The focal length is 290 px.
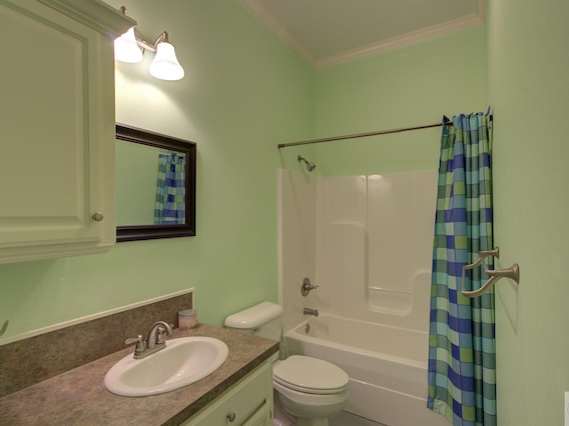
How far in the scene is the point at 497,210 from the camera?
1492mm

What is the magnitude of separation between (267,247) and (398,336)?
4.60 feet

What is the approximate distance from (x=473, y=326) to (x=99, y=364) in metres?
1.91

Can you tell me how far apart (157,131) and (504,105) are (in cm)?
152

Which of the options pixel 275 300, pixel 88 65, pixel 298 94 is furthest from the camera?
pixel 298 94

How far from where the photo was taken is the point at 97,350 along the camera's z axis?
1110 millimetres

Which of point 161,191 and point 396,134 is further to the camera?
point 396,134

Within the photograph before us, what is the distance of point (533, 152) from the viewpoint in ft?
2.35

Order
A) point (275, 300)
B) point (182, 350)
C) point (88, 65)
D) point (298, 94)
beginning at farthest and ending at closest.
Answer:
point (298, 94)
point (275, 300)
point (182, 350)
point (88, 65)

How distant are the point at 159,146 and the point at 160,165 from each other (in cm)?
9

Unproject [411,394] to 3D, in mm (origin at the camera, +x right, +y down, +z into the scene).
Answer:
(782, 1124, 1790)

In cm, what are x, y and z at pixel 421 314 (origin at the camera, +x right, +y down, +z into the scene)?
(114, 85, 243)

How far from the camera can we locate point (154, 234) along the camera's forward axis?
135 centimetres

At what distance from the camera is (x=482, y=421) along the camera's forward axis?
65.6 inches

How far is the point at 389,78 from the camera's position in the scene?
8.67 ft

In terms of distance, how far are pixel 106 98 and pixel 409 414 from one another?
227 centimetres

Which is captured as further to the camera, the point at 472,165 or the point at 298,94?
the point at 298,94

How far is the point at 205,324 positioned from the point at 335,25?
7.95 ft

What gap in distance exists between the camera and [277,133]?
2.36 m

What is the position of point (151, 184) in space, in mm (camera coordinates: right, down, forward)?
(-635, -136, 1372)

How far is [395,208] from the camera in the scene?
256 cm

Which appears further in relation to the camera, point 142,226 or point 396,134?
point 396,134

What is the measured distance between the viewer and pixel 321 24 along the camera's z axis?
2.34 metres
